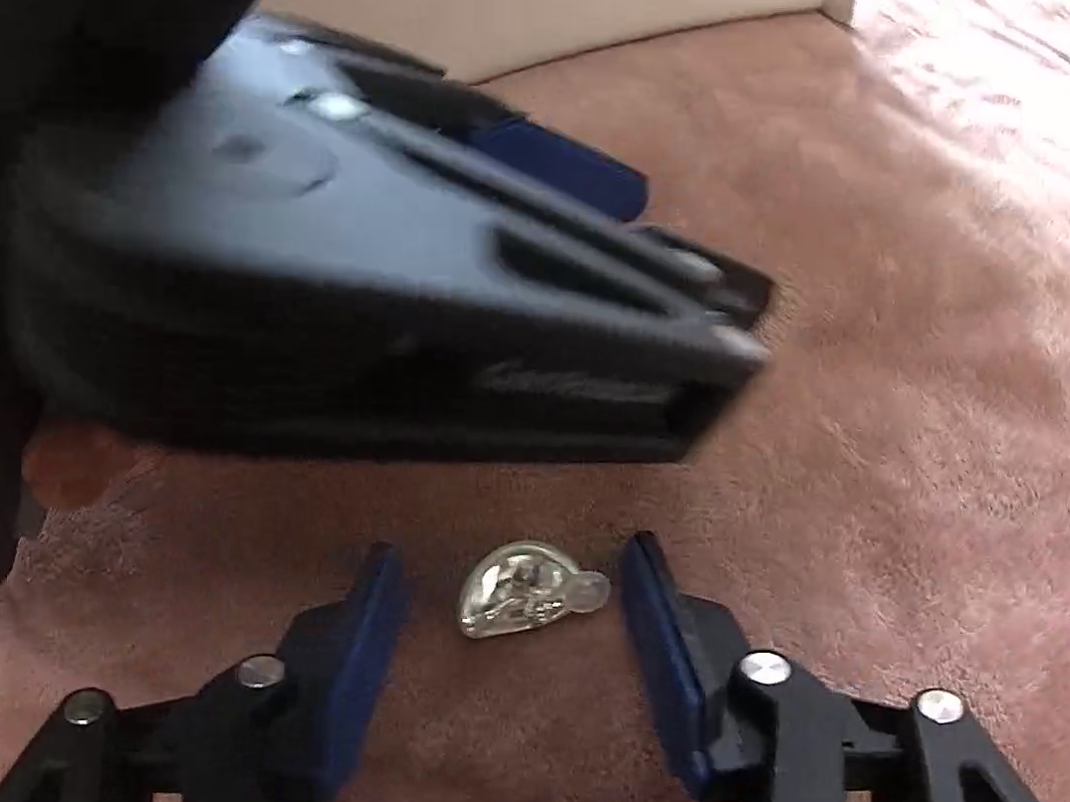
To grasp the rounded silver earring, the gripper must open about 1.8 centimeters.
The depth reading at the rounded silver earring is 11.3 centimeters.
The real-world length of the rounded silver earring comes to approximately 2.6 centimeters.
